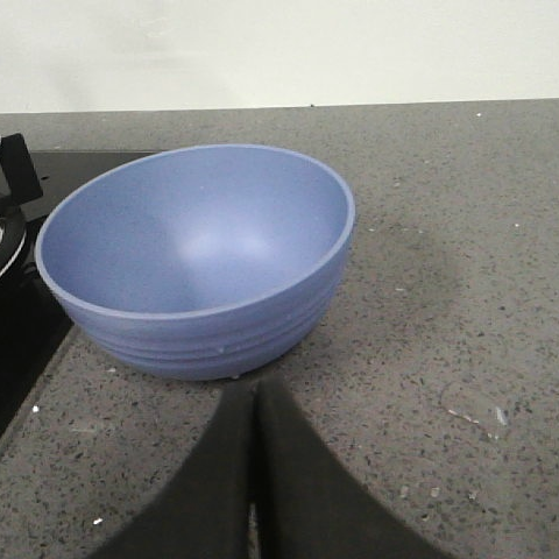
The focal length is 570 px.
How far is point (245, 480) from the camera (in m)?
0.080
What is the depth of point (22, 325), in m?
0.329
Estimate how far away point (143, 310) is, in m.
0.311
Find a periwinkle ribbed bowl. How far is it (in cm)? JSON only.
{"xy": [195, 257], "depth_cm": 33.8}
